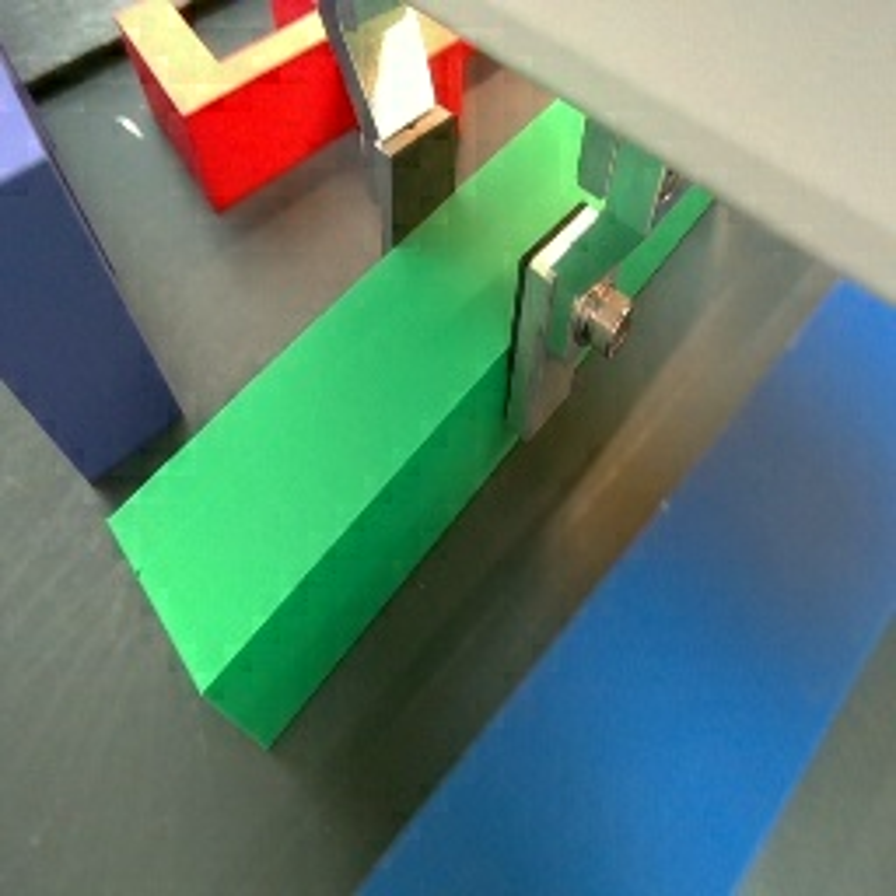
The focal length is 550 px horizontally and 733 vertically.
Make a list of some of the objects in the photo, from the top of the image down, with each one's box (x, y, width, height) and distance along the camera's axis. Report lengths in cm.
red block: [116, 0, 353, 210]; 19.2 cm
dark blue block: [0, 52, 178, 428]; 13.3 cm
dark blue block: [364, 287, 532, 609]; 8.7 cm

